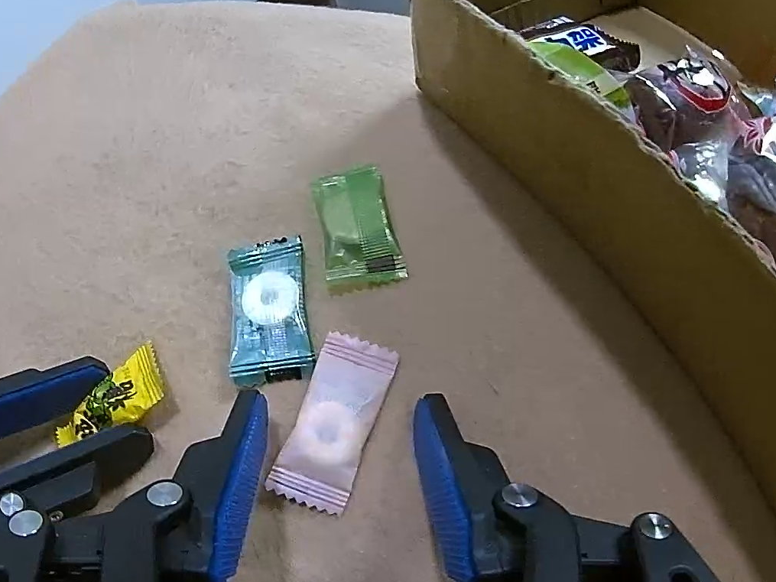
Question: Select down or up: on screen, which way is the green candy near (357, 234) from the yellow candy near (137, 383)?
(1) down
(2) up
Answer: 2

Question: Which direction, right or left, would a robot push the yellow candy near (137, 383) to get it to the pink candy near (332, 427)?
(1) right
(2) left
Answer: 1

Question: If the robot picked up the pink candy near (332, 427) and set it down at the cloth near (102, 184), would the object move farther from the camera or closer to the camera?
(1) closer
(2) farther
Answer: 2

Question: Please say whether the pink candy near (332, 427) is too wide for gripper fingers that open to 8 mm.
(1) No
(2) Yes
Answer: 2

